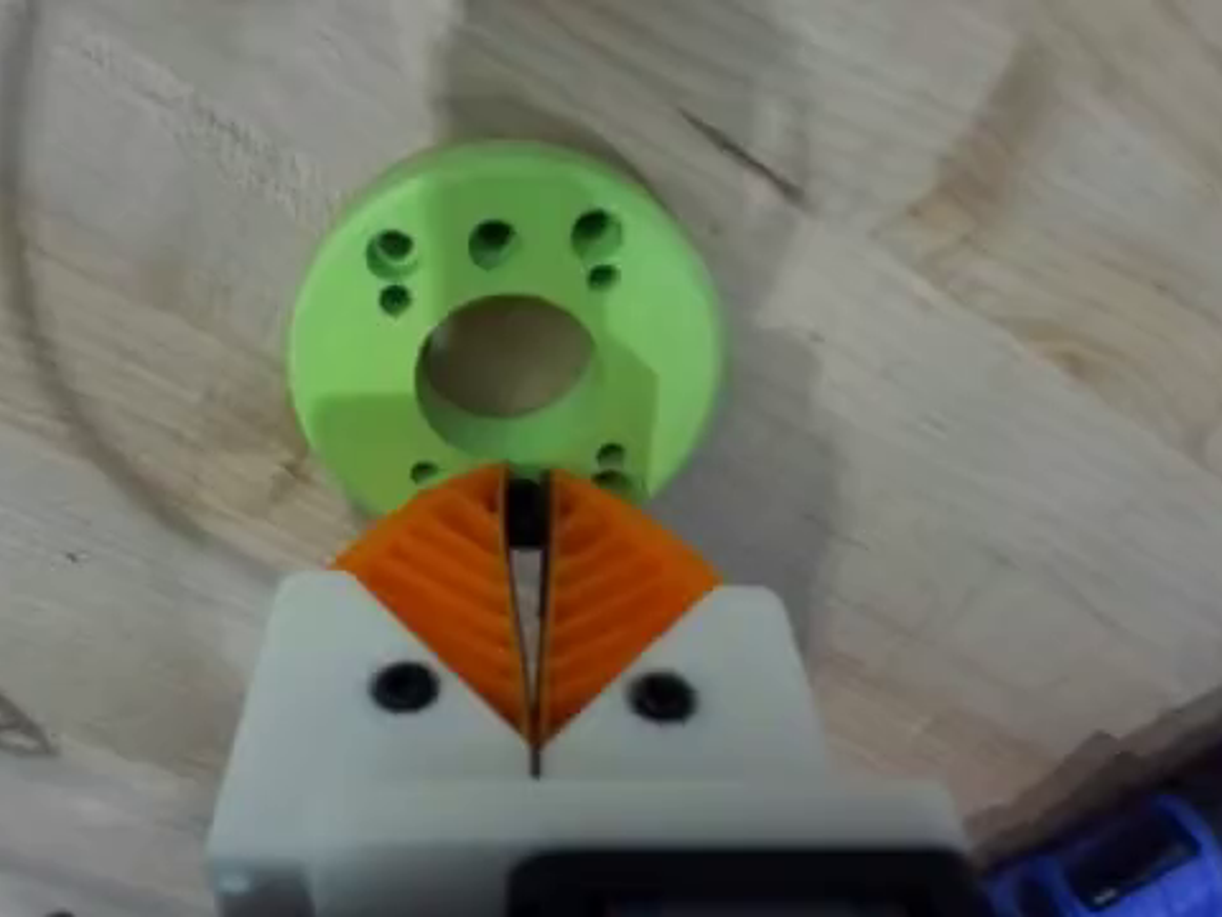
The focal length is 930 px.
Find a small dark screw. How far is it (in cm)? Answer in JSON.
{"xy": [406, 683], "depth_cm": 14.2}
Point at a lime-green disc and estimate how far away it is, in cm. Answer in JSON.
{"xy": [502, 217], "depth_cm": 17.0}
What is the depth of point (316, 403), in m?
0.189
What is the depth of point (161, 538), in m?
0.229
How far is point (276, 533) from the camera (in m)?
0.229
